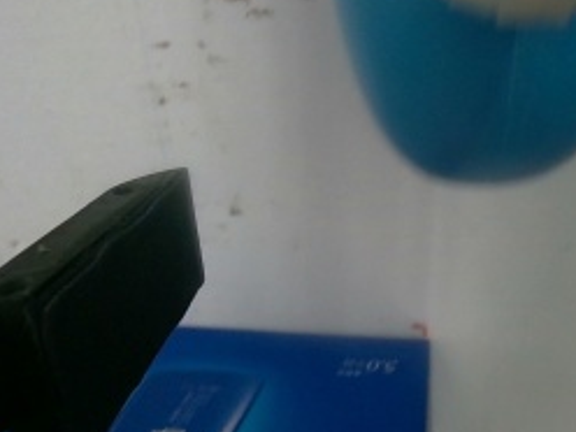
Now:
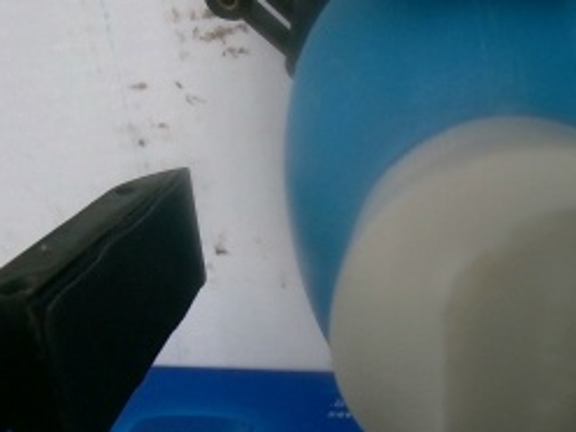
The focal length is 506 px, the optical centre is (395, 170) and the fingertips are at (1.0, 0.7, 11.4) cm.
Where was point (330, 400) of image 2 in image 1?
[340, 359]
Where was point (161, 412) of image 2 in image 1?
[173, 366]
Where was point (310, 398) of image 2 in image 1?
[319, 357]
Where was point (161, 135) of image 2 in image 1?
[181, 94]
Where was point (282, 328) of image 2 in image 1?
[293, 290]
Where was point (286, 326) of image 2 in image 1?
[298, 288]
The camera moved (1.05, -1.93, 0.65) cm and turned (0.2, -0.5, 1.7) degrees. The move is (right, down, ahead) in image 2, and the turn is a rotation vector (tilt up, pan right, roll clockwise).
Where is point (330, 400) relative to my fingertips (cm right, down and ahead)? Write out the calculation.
Match in image 1: (340, 359)
Lens distortion: small
Without the rotation = (340, 359) rotated by (-0.2, 0.5, -1.7) degrees = (350, 362)
Parallax in y = 362 - 400 = -38 px
Pixels from centre = 362 - 170 = 192 px
Depth = (focal length * move down - pixels from centre * move ahead) / parallax = (506 * (-1.93) - 192 * 0.65) / (-38) = (-976.58 - 124.8) / (-38) = -1101.38 / (-38) = 29.0 cm
Right of the camera: about -3.7 cm
Down from the camera: about 13.3 cm
Offset = (right, down, depth) - fingertips = (-3.7, 13.3, 29.0) - (1.0, 0.7, 11.4) = (-4.7, 12.6, 17.6) cm
Between the fingers? no
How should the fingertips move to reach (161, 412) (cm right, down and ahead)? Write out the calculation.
Match in image 1: (173, 366)
Lens distortion: small
Without the rotation = (173, 366) rotated by (-0.2, 0.5, -1.7) degrees = (184, 374)
Parallax in y = 374 - 412 = -38 px
Pixels from centre = 374 - 170 = 204 px
Depth = (focal length * move down - pixels from centre * move ahead) / parallax = (506 * (-1.93) - 204 * 0.65) / (-38) = (-976.58 - 132.6) / (-38) = -1109.18 / (-38) = 29.2 cm
Right of the camera: about -13.6 cm
Down from the camera: about 14.1 cm
Offset = (right, down, depth) - fingertips = (-13.6, 14.1, 29.2) - (1.0, 0.7, 11.4) = (-14.6, 13.4, 17.8) cm
Between the fingers? no
